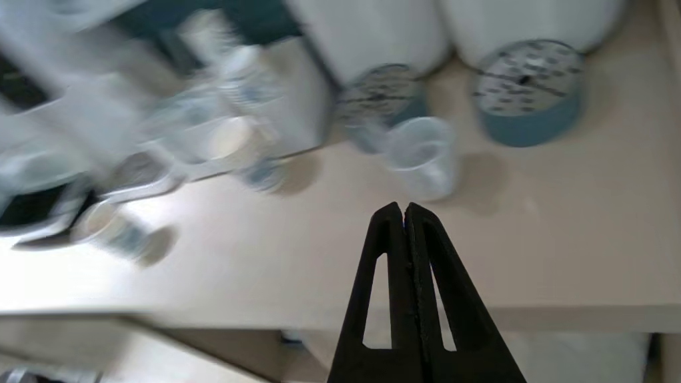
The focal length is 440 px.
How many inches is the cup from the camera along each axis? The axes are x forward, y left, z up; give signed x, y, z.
(19.0, -2.3, 3.7)
